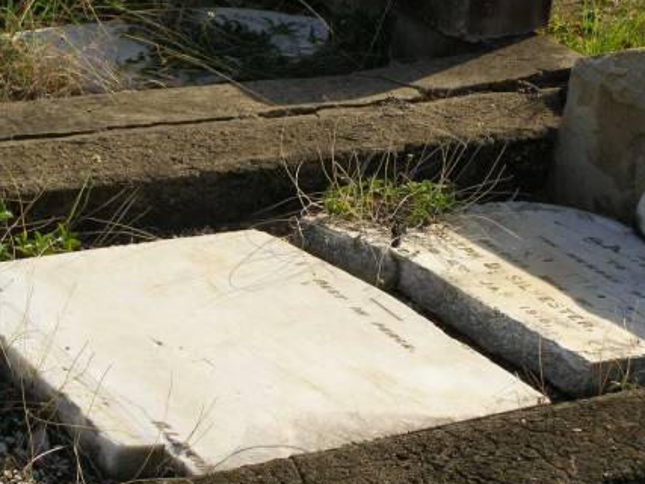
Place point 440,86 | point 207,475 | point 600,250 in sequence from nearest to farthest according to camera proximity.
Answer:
1. point 207,475
2. point 600,250
3. point 440,86

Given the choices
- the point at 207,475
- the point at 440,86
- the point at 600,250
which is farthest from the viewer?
the point at 440,86

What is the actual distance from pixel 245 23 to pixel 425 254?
6.76 feet

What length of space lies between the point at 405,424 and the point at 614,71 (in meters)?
1.56

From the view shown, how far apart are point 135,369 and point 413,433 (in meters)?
0.66

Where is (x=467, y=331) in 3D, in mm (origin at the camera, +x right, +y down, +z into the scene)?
(350, 217, 3880)

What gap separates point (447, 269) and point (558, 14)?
7.70 feet

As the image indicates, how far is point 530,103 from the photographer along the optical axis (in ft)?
15.8

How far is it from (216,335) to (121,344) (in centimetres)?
23

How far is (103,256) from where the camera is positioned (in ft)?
12.9

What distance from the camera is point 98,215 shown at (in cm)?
421

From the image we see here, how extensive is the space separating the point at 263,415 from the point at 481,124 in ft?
5.26

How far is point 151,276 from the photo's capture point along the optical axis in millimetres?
3887

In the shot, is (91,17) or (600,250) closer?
(600,250)

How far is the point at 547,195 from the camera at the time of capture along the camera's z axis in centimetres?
477

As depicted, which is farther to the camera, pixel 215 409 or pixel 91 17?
pixel 91 17

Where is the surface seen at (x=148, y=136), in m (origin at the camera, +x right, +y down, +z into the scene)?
(-0.48, -0.29, 4.41)

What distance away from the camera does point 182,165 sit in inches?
168

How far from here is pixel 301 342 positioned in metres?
3.66

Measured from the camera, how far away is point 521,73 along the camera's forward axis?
16.5 feet

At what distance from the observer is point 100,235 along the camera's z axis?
4.21m

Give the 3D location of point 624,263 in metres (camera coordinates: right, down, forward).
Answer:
(0.78, 0.06, 4.13)

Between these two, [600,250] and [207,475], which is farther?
[600,250]
